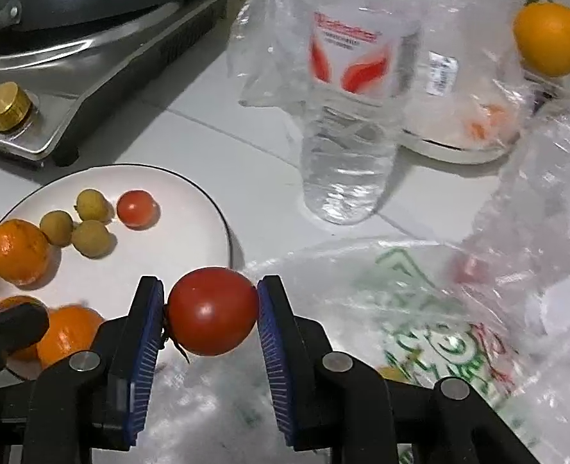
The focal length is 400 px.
Depth estimate for point (157,45), please. [centimeters] Point (157,45) sits about 34.3 centimeters away.
What's the depth to point (477,346) (centimeters)? About 22.9 centimeters.
If you measured from the camera, would point (92,411) or point (23,335) be closer? Should be point (92,411).
Which is the far one, point (285,233) or point (64,370)? Point (285,233) is more distant.
Depth of point (519,353) from the viewer (centimeters)? Depth: 20.5 centimeters.
Estimate the real-world distance between point (157,45) and point (64,370). [centimeters] It comes to 35.6 centimeters.
Please give distance of point (285,233) from point (23,335). [centimeters] Around 19.8 centimeters, point to point.
